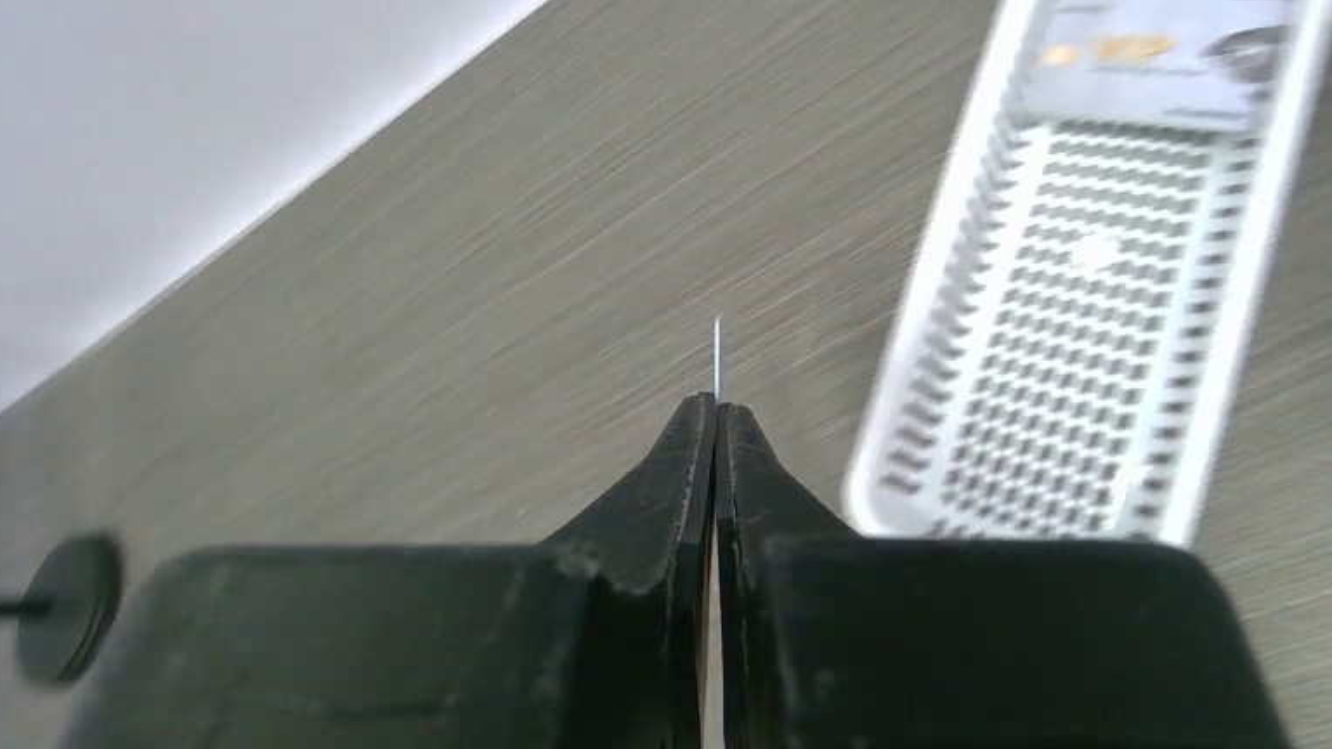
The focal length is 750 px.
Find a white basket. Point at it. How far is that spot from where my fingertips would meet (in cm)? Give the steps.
Where the fingertips would meet: pixel (711, 420), depth ≈ 14.9 cm
White basket: pixel (1057, 371), depth ≈ 28.8 cm
Forward = object depth - fingertip depth = 28.8 - 14.9 = 13.9 cm
Right of the fingertips ≈ 13.0 cm
Down from the fingertips ≈ -0.3 cm
Distance = sqrt(forward^2 + right^2 + down^2) = sqrt(13.9^2 + 13.0^2 + (-0.3)^2) = 19.0 cm
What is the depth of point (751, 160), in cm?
38.8
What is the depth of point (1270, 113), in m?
0.247
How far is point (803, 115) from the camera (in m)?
0.382
